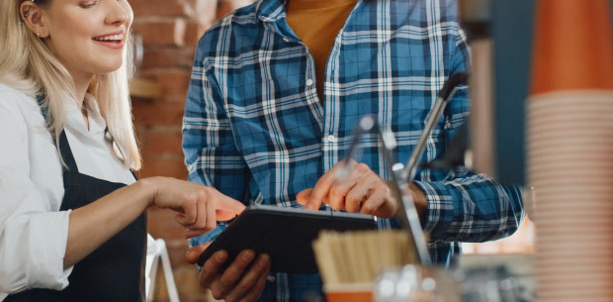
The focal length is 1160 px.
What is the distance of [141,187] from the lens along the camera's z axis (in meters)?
1.71

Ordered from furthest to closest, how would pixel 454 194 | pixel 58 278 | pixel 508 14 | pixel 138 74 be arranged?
1. pixel 138 74
2. pixel 454 194
3. pixel 58 278
4. pixel 508 14

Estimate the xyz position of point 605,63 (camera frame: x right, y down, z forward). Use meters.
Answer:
(0.22, -0.06, 0.88)

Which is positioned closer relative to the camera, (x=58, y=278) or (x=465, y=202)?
(x=58, y=278)

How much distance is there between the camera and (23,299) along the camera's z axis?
174 centimetres

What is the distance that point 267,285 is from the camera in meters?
2.07

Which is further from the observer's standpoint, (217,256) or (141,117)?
(141,117)

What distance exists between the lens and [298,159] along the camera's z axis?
211cm

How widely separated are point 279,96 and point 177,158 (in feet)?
4.36

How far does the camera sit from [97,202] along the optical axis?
5.48ft

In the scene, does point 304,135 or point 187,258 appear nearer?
point 187,258

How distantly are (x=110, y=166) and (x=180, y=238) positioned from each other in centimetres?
145

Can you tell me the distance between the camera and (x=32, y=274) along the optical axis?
154 cm

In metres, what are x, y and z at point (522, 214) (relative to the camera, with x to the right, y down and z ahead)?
(0.39, 0.11, 2.11)

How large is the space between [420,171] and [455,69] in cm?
20

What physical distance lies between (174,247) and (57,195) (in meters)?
1.70

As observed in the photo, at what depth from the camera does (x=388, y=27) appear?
7.00 ft

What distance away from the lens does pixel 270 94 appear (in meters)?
2.16

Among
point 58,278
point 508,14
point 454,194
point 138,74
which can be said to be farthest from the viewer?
point 138,74

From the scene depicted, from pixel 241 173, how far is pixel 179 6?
4.28 feet

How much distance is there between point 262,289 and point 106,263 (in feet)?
0.85

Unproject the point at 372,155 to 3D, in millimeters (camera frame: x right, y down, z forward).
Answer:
(114, 9, 2043)

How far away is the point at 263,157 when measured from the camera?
2148 millimetres
